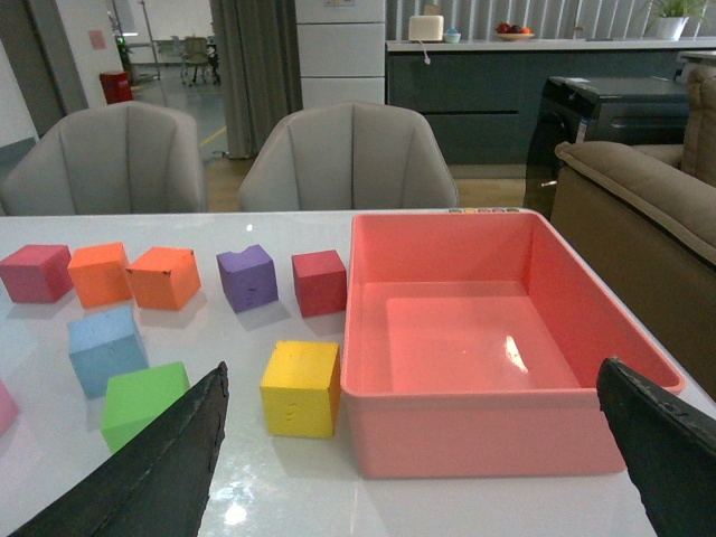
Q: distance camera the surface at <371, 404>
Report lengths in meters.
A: 0.313 meters
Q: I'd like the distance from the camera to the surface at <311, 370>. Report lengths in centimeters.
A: 39.2 centimeters
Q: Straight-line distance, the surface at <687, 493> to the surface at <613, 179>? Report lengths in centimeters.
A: 152.1 centimeters
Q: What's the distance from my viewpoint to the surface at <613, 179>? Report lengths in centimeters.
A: 136.7 centimeters
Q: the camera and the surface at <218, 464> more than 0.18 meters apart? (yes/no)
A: yes
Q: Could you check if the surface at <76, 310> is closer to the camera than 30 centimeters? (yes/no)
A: no
